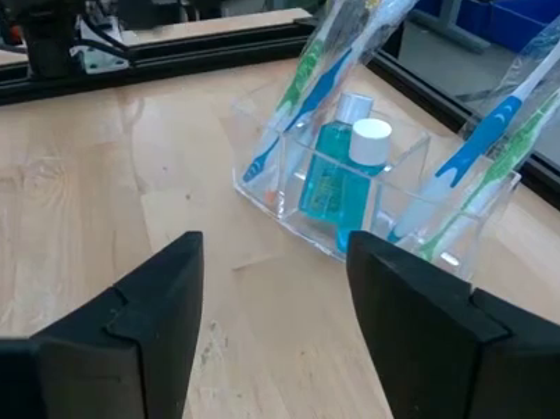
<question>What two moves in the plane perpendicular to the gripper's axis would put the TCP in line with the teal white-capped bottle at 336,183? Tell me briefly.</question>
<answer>Move 5.7 centimetres to the right and 5.4 centimetres down.</answer>
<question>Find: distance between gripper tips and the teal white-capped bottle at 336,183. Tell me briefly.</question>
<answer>Approximately 18.9 centimetres.</answer>
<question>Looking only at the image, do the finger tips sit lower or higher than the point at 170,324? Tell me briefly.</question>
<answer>The finger tips are higher in the image.</answer>
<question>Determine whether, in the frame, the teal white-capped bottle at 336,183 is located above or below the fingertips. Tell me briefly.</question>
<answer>The teal white-capped bottle at 336,183 appears above the fingertips in the frame.</answer>
